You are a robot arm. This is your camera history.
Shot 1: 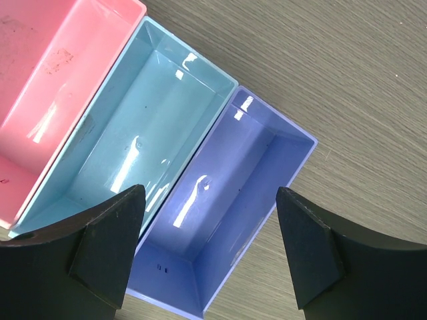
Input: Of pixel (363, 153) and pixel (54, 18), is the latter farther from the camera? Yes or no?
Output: No.
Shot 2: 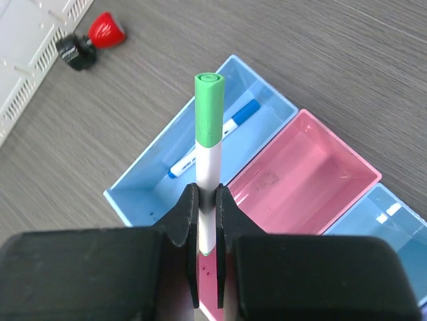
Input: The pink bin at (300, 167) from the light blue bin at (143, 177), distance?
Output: Close to 0.157 meters.
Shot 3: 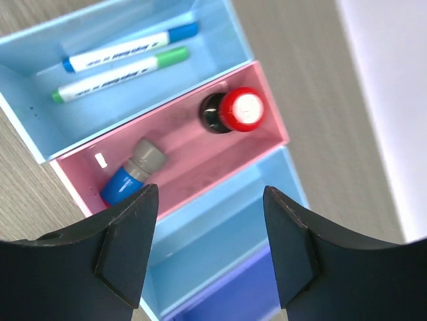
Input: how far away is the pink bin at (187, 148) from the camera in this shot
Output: The camera is 0.269 meters from the pink bin at (187, 148).
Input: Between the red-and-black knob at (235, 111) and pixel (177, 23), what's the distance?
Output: roughly 0.116 meters
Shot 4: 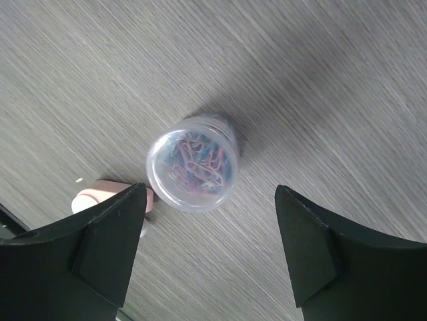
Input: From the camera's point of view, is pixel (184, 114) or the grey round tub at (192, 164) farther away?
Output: It would be pixel (184, 114).
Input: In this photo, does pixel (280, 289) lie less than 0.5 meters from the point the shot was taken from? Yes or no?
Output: Yes.
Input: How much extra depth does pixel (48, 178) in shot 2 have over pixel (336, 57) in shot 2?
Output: Pixel (48, 178) in shot 2 is farther by 0.082 meters.
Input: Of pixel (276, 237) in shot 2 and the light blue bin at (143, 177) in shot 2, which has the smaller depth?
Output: It looks like pixel (276, 237) in shot 2 is nearer.
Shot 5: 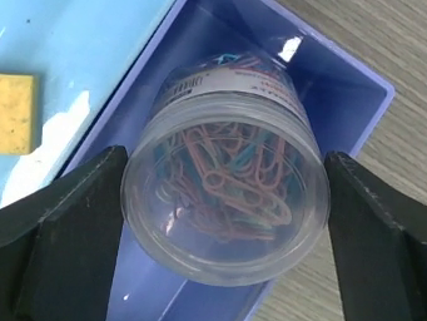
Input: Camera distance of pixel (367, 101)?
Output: Around 0.162 meters.
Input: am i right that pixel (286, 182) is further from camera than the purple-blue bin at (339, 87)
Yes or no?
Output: No.
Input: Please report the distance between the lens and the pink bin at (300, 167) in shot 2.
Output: Somewhere near 0.260 meters.
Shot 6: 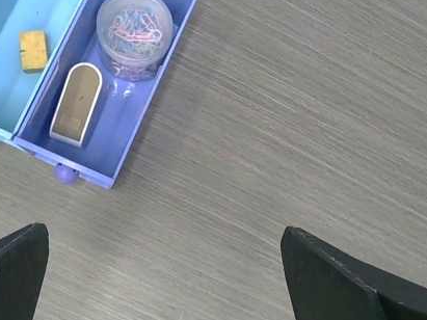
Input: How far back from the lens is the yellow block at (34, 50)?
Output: Roughly 0.335 meters.
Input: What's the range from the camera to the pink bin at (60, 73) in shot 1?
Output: Somewhere near 0.222 meters.
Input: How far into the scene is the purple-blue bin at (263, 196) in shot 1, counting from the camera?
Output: Close to 0.217 meters.
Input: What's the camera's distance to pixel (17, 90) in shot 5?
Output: 0.196 meters from the camera.
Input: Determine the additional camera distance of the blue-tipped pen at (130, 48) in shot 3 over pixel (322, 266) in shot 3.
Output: 0.158 meters.
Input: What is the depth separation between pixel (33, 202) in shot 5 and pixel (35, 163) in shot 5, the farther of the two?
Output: Approximately 0.110 meters.
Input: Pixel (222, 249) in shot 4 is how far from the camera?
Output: Looks like 0.249 meters.
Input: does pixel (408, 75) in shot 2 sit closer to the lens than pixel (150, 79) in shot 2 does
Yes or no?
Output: Yes.
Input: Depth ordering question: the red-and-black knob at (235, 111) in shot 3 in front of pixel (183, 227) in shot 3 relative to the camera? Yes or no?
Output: Yes.
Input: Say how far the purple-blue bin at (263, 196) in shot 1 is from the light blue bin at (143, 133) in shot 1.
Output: approx 0.121 meters
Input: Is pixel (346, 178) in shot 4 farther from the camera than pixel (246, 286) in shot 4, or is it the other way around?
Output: Pixel (246, 286) in shot 4 is deeper.
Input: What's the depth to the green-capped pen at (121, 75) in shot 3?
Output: It's about 0.226 meters away.
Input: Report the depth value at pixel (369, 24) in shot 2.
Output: About 0.256 meters.
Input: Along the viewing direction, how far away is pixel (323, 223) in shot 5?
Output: Pixel (323, 223) in shot 5 sits about 0.140 meters away.
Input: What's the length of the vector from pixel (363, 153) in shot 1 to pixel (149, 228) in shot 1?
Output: Around 0.236 meters, point to point.
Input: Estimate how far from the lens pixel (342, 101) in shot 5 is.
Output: 0.179 meters from the camera.
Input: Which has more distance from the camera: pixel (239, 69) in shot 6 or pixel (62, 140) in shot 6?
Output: Pixel (239, 69) in shot 6 is farther.
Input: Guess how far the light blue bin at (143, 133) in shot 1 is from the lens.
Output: Looks like 0.240 meters.
